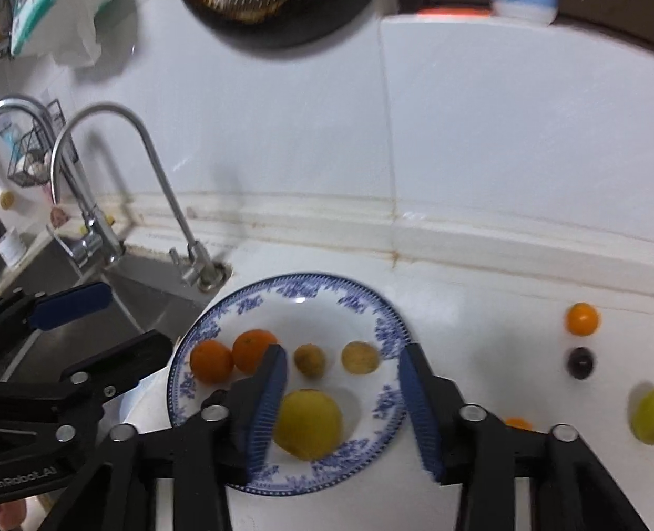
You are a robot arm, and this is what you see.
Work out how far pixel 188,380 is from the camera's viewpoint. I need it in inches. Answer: 10.3
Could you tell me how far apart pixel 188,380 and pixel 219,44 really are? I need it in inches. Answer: 13.3
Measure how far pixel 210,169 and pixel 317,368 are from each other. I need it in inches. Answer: 11.8
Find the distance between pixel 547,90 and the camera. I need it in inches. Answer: 7.4
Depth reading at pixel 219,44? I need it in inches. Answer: 10.7
